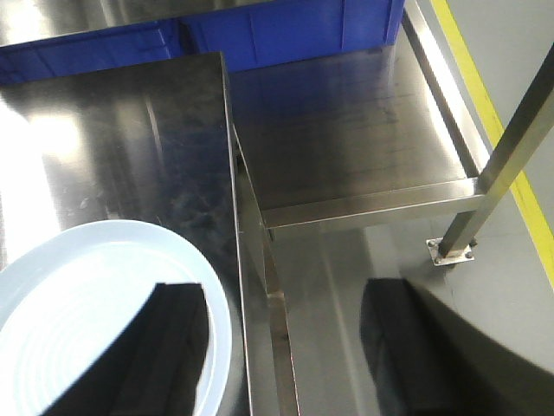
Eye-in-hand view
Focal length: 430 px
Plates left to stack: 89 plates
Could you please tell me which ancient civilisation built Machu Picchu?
Machu Picchu was built by the Inca civilisation.
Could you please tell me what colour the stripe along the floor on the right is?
Yellow
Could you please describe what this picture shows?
A pale round plate-like object sits on a dark shiny surface beside a metal table or shelf with a leg bolted to the floor, with dark gripper fingers at the bottom and blue objects at the top.
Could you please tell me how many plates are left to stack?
89 plates
What's farther from the viewpoint: pixel [473, 58] or the post at [511, 147]?
Pixel [473, 58].
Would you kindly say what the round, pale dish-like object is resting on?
A dark, shiny surface
